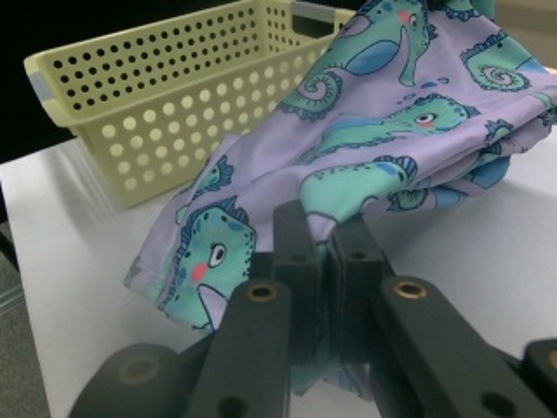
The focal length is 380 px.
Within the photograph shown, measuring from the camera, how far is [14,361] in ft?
3.28

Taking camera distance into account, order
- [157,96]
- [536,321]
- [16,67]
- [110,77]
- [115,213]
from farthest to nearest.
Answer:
1. [16,67]
2. [110,77]
3. [115,213]
4. [157,96]
5. [536,321]

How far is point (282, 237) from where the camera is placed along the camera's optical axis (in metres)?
0.09

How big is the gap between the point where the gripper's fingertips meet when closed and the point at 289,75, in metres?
0.24

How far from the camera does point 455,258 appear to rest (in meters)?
0.23

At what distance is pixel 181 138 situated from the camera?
0.974 ft

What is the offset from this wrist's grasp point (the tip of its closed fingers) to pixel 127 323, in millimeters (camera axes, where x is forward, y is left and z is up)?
(111, 98, -61)

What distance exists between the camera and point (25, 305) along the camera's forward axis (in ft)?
3.74

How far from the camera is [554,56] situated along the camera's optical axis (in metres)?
1.25

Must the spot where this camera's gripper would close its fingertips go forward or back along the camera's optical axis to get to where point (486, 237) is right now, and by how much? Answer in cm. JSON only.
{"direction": "forward", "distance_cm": 13.2}

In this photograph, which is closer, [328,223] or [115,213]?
[328,223]

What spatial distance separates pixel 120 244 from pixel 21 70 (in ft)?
3.31

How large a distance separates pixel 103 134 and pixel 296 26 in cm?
29.3

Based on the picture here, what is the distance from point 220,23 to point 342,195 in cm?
43.8

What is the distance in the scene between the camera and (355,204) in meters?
0.10

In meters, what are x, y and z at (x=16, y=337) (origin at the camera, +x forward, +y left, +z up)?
(1.056, 0.737, -0.361)

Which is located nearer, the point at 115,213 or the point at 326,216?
the point at 326,216

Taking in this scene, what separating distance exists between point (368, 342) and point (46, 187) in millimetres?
355

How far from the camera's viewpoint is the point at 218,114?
0.30 meters

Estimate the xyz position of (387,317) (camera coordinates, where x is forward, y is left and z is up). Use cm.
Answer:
(6.6, -1.9, -1.9)

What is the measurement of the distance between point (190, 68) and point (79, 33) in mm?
760

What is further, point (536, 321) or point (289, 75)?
point (289, 75)

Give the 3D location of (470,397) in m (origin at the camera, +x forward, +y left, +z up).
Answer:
(0.046, -0.024, -0.023)

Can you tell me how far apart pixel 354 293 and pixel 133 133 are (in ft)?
0.79

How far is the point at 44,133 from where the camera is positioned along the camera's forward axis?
112.9cm

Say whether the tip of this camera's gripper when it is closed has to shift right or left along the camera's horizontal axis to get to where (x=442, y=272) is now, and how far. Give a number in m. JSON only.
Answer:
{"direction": "right", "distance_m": 0.091}

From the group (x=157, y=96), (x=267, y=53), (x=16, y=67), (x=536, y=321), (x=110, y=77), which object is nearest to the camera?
(x=536, y=321)
